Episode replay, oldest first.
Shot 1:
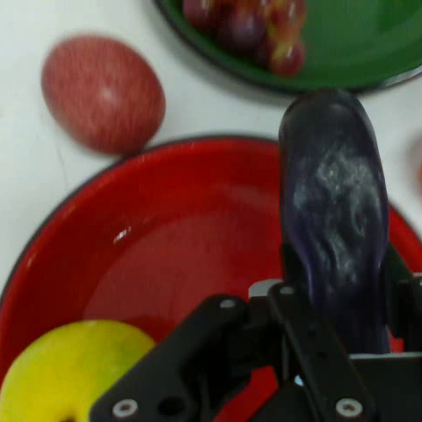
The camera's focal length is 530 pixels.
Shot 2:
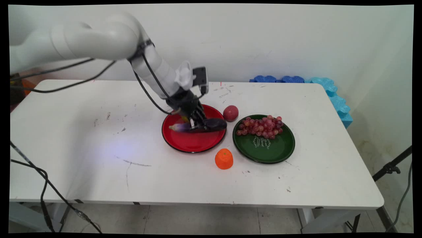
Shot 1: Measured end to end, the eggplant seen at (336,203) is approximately 81 millimeters.
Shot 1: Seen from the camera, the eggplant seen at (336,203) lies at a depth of 177 millimeters.
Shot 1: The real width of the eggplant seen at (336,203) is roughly 36 millimeters.
